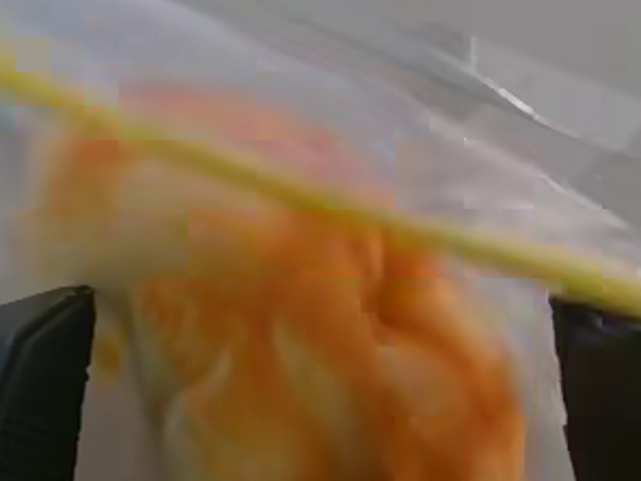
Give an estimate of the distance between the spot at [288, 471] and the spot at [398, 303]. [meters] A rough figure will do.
About 0.02 m.

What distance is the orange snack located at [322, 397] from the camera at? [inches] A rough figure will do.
About 3 in.

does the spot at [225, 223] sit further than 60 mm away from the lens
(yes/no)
Yes.

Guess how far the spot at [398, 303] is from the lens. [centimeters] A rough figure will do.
About 10 cm.

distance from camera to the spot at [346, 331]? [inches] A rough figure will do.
About 4 in.

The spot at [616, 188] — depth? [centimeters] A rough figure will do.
About 23 cm.

